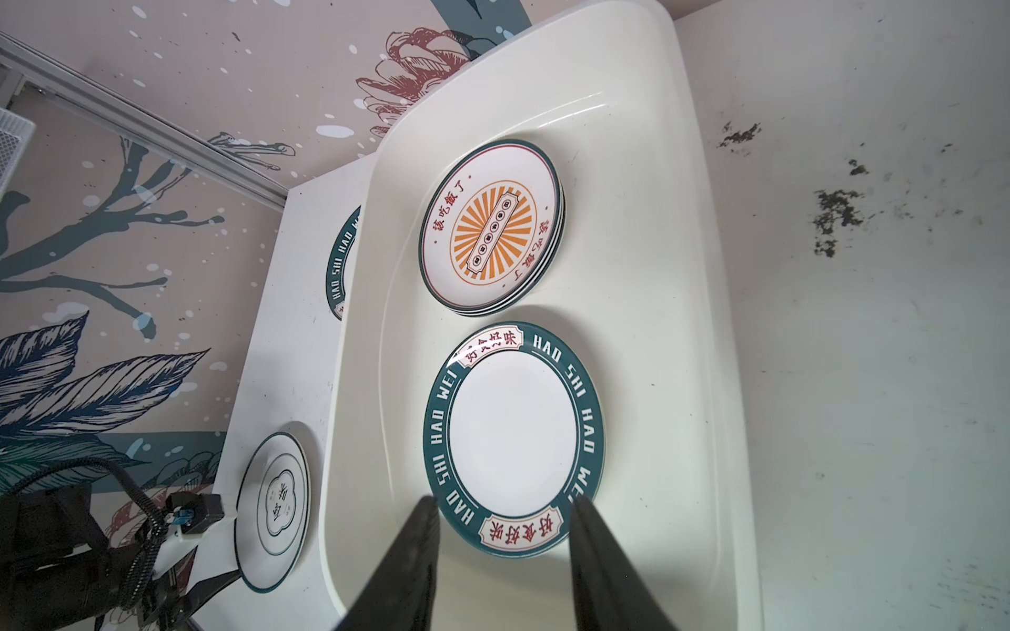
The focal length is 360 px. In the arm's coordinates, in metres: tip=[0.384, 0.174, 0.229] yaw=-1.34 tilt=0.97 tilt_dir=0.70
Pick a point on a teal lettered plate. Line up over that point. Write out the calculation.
Teal lettered plate: at (513, 417)
Where the gripper would land: (657, 472)
Gap right in the picture ≈ -0.115 m
Gap up in the picture ≈ 0.041 m
Picture right, in the arm's axes = (cos(yaw), sin(yaw)) = (cos(-1.34), sin(-1.34)) = (0.229, -0.973)
Picture up, in the arm's axes = (-sin(yaw), cos(yaw)) = (0.973, 0.229)
Move = gap right · picture right + gap up · picture up = -0.115 · (0.229, -0.973) + 0.041 · (0.973, 0.229) = (0.014, 0.121) m
Goal = tip + move = (0.384, 0.174) + (0.014, 0.121) = (0.398, 0.295) m
Distance to move = √(0.014² + 0.121²) = 0.122 m
Already lined up (within 0.02 m)? 0.122 ≥ 0.02, so no
